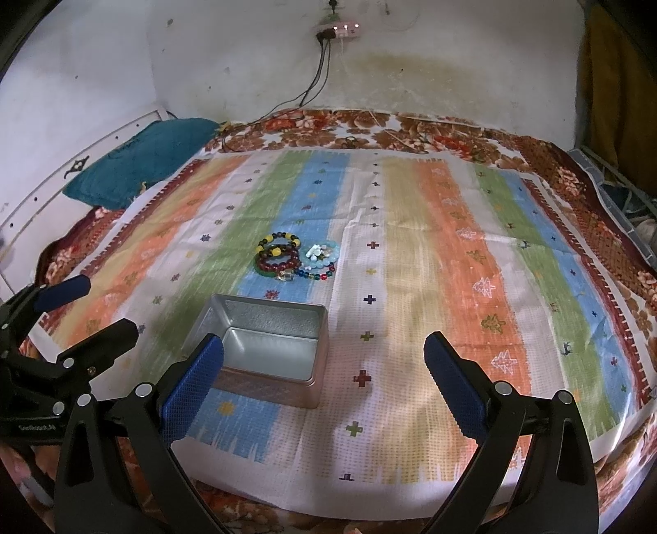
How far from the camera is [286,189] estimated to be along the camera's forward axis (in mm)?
592

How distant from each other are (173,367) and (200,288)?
12.88 inches

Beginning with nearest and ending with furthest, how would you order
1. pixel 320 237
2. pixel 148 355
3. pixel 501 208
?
pixel 148 355
pixel 320 237
pixel 501 208

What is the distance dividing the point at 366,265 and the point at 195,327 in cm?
26.3

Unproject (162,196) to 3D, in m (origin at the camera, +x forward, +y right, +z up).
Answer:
(0.651, -0.520, 0.228)

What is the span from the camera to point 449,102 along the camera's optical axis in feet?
2.577

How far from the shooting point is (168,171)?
742mm

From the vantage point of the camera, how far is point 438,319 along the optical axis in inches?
12.46

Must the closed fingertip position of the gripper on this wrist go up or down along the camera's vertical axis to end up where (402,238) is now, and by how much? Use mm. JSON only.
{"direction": "up", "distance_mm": 90}

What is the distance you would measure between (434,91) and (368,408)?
1089mm

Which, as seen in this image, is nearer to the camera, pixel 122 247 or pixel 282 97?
pixel 122 247

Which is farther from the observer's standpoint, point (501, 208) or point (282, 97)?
point (282, 97)

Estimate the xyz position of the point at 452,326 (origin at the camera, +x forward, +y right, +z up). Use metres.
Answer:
(0.306, 0.169, -0.078)

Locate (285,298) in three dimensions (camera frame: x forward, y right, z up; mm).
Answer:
(360, -61, -43)

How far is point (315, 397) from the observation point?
22.6cm

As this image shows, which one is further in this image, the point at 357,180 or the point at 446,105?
the point at 446,105

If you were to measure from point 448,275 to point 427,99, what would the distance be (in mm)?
853

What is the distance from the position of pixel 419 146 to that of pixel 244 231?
0.656 metres

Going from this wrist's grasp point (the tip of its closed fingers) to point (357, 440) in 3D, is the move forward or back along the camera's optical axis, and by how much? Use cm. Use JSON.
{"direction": "forward", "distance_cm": 7.9}

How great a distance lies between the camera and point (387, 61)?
72.4cm

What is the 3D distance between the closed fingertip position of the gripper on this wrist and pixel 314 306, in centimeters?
13.7

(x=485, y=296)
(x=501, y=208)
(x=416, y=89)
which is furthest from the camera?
(x=416, y=89)

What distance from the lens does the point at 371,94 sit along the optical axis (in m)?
0.846

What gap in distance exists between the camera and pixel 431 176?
2.055 feet

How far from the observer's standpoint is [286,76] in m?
0.834

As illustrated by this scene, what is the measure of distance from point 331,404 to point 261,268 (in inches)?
9.41

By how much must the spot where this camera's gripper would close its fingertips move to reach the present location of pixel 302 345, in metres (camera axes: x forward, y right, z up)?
(0.170, -0.032, -0.057)
